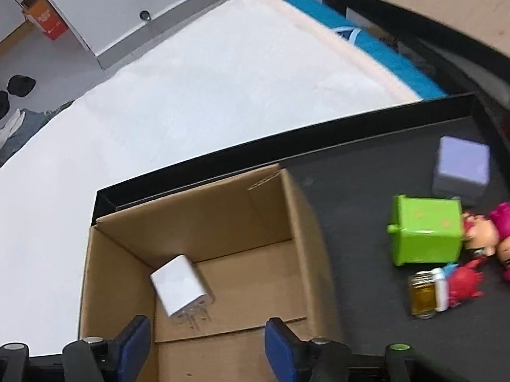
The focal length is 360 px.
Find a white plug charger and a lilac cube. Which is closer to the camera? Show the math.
White plug charger: at (181, 291), depth ~ 27.8 cm
Lilac cube: at (461, 166), depth ~ 21.4 cm
Depths: 21.4 < 27.8
Closer: lilac cube
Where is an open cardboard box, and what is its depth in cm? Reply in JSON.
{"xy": [118, 227], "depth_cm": 25.9}
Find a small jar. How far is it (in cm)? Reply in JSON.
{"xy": [423, 299], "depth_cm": 21.5}
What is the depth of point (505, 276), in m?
0.196
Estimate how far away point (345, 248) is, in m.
0.269
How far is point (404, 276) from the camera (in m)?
0.242
